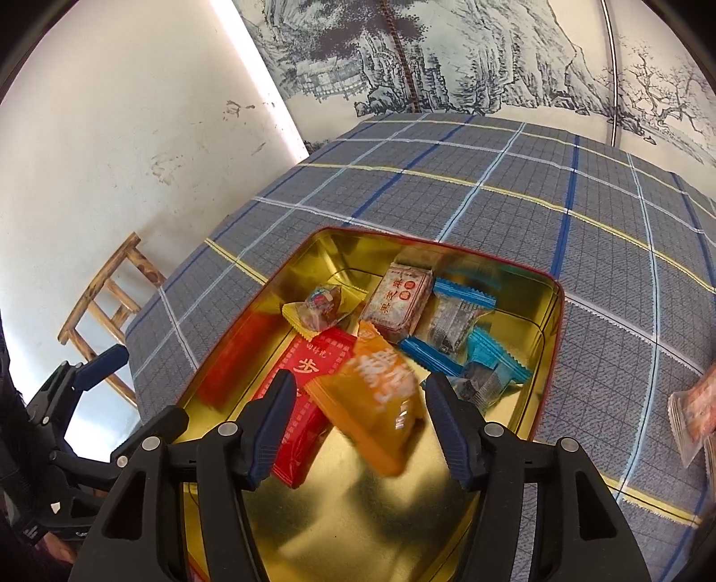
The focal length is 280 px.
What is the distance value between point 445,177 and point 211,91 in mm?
894

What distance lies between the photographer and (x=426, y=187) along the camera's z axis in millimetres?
290

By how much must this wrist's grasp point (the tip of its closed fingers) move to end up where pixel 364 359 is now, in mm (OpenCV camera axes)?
(2, -7, 16)

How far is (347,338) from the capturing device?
0.184 metres

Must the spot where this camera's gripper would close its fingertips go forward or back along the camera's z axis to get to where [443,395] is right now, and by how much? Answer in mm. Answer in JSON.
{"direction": "back", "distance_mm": 34}

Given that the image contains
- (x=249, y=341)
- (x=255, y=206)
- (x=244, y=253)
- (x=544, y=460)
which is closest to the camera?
(x=544, y=460)

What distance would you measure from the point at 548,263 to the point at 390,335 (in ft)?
0.468

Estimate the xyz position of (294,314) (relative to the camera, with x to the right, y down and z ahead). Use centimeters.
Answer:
(-4.6, 0.8, 19.5)

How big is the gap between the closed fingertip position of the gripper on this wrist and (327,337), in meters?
0.062

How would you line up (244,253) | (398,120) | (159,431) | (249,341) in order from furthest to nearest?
(398,120)
(244,253)
(249,341)
(159,431)

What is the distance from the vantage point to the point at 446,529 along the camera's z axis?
0.104 metres

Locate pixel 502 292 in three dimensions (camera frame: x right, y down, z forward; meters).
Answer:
(0.088, -0.007, 0.153)

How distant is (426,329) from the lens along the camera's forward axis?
6.55 inches

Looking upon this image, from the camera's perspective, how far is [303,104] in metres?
0.738

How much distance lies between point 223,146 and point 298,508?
1023mm

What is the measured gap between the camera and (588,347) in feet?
0.439

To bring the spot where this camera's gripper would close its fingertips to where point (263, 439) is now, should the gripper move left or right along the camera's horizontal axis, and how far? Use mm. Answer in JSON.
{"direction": "left", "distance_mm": 31}

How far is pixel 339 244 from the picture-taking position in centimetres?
20.7

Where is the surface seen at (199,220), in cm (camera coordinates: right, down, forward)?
(-55.9, -28.9, 82.1)

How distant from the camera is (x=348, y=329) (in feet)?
0.657

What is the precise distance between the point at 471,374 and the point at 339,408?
0.225 feet

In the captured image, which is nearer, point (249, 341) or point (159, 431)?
point (159, 431)

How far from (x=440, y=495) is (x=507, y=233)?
0.210 metres

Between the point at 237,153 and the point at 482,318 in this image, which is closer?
the point at 482,318

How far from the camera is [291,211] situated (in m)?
0.346

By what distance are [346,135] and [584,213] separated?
479 millimetres

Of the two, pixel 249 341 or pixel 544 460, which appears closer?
pixel 544 460
